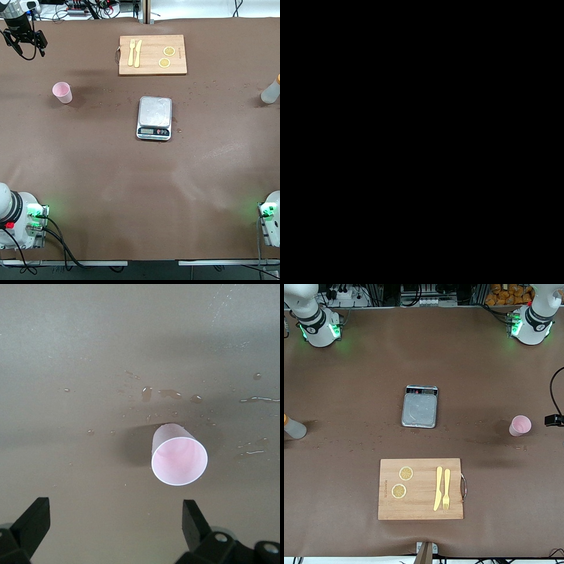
**Forward gap along the gripper's axis between gripper tips and the pink cup located at 178,456?
(a) 0.850 metres (b) 0.217 metres (c) 0.430 metres (d) 1.681 metres**
(b) 0.217 metres

**Quick one: lateral offset from the jaws to the pink cup located at 178,456?
(a) left by 0.091 metres (b) right by 0.091 metres**
(b) right by 0.091 metres

